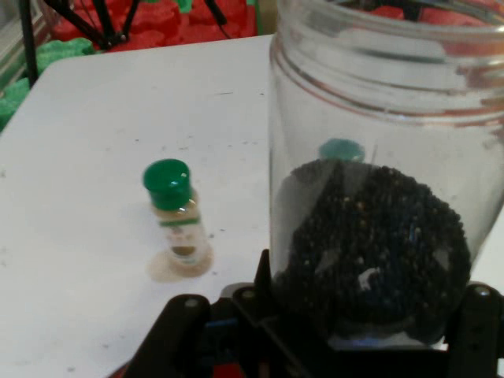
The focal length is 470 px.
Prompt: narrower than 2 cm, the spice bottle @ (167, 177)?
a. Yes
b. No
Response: b. No

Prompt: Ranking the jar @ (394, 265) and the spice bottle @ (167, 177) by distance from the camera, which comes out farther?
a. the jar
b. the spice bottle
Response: b. the spice bottle

